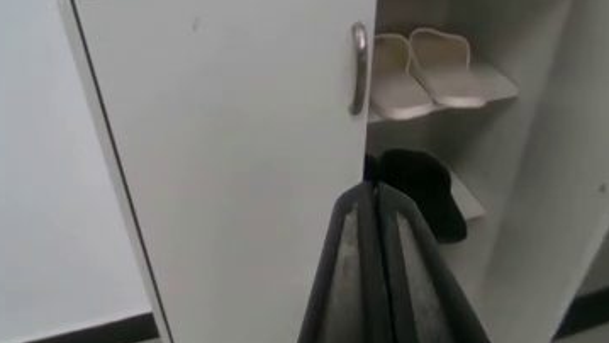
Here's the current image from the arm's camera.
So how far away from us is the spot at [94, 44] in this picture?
Maybe 391mm.
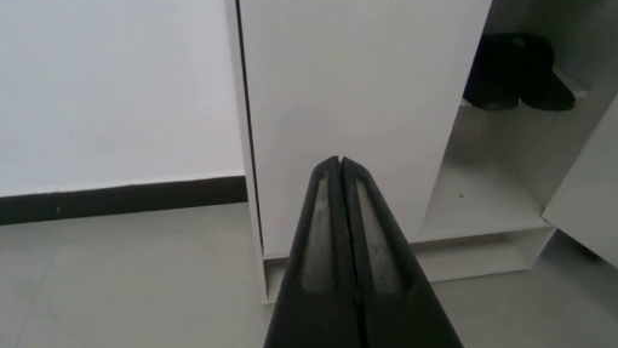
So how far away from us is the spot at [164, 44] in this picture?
Maybe 584mm.
